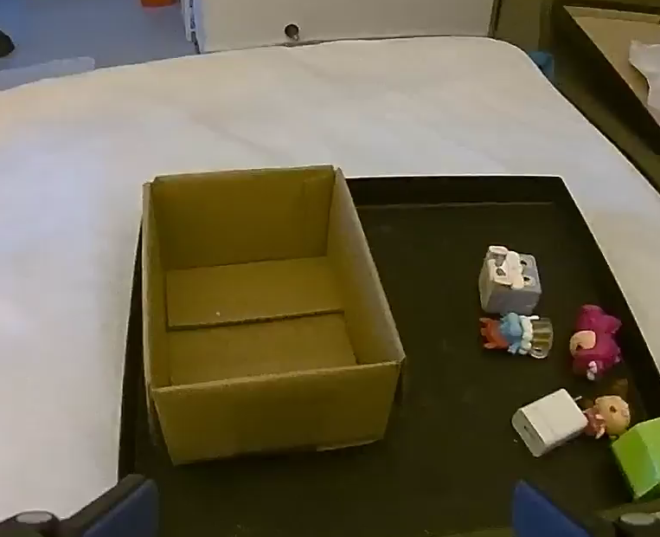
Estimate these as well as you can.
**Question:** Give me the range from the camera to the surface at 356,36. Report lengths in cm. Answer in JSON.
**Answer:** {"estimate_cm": 195.4}

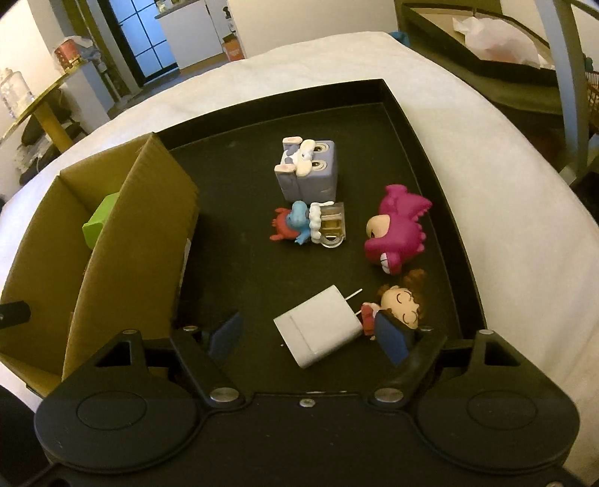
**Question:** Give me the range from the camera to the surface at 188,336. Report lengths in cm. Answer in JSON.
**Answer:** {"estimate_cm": 8.2}

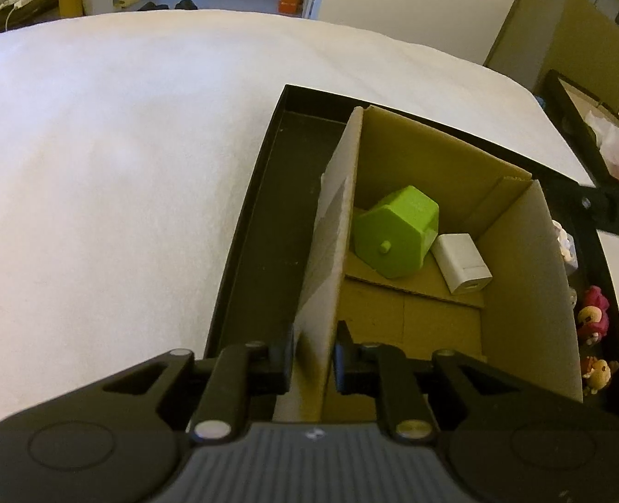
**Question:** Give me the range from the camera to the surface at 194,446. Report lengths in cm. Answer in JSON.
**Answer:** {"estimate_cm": 5.4}

